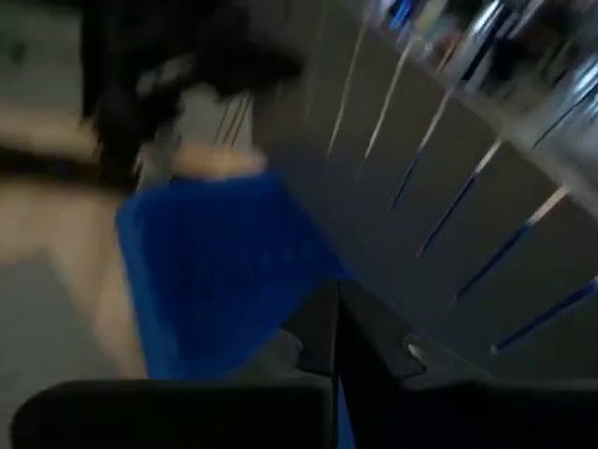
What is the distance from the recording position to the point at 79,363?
45.6 cm

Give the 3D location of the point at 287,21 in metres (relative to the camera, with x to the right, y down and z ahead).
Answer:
(-0.008, -0.134, 0.269)

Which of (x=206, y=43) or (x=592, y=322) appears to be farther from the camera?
(x=206, y=43)

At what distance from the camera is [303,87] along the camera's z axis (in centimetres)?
28.6

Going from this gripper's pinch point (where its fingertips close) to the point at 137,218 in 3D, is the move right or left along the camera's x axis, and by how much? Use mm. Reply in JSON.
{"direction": "left", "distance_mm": 161}

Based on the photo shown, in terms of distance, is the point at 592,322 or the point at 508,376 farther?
the point at 508,376

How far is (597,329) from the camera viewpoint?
0.174 metres

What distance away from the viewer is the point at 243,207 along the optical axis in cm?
44.2

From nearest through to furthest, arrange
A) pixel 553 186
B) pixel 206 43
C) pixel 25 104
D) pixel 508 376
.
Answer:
1. pixel 553 186
2. pixel 508 376
3. pixel 206 43
4. pixel 25 104

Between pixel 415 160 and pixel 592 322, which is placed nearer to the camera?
pixel 592 322

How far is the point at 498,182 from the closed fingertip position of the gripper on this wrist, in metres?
0.125

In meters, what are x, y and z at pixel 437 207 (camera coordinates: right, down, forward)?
(0.079, -0.010, 0.230)

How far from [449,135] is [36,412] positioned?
206mm

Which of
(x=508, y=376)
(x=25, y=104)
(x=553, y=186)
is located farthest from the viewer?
(x=25, y=104)

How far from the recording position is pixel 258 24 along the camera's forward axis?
0.291 meters

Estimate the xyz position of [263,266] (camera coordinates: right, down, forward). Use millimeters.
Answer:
(-46, 54, 529)

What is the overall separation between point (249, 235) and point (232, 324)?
0.130 metres

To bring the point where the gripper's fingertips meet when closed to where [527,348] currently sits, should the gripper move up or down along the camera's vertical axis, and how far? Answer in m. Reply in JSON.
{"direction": "down", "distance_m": 0.045}

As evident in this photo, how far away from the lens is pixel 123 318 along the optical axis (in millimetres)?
515

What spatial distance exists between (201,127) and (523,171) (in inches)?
86.86

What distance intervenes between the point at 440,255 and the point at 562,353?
7.8cm

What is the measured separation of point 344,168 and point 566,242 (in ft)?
0.489

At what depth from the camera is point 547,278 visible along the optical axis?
0.187m

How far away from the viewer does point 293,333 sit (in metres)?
0.073

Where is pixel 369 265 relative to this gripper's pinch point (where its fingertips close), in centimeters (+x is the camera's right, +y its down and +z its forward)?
(4.4, 1.2, 20.4)

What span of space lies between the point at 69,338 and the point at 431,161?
1.506ft

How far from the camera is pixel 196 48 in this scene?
0.288 meters
